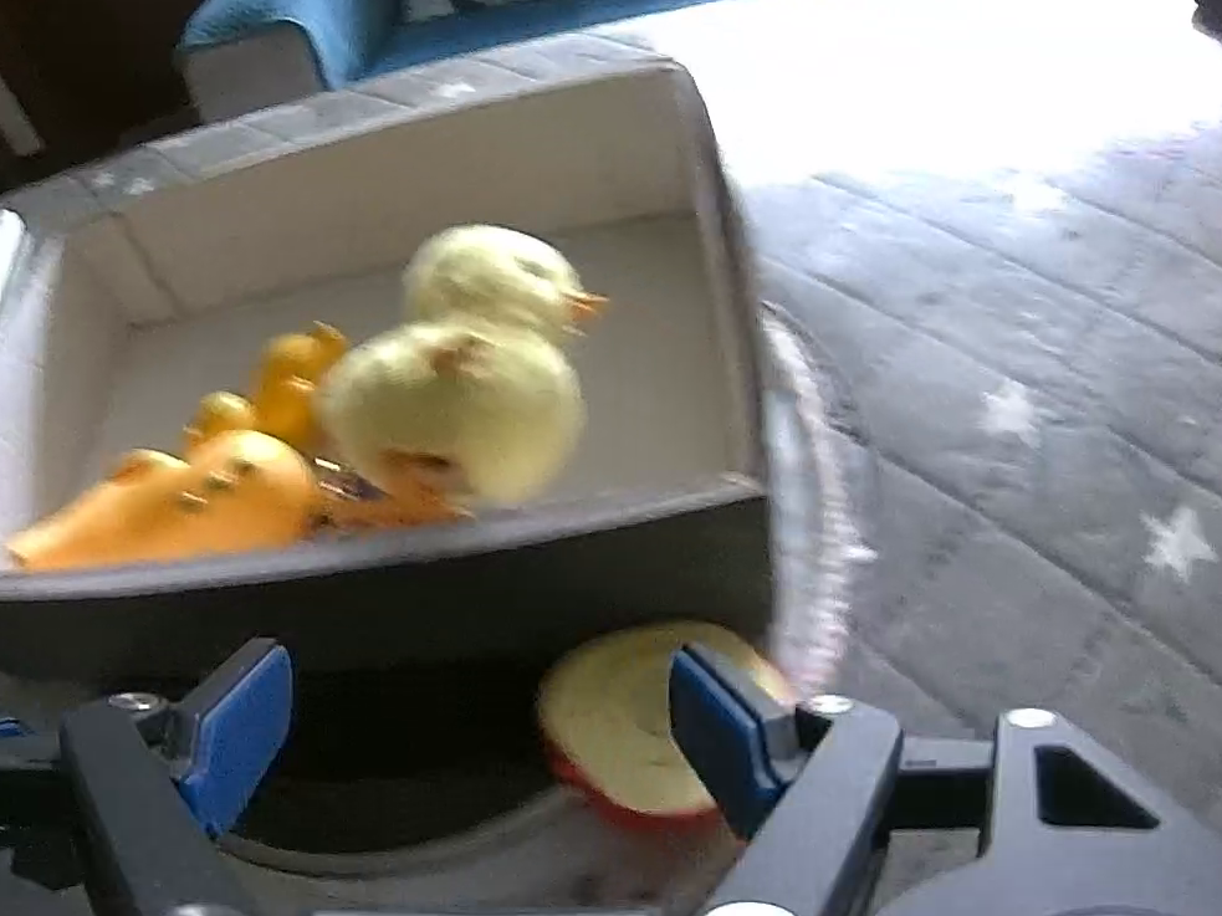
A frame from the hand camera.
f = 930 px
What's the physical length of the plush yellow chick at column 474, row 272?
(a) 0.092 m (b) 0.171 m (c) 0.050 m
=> c
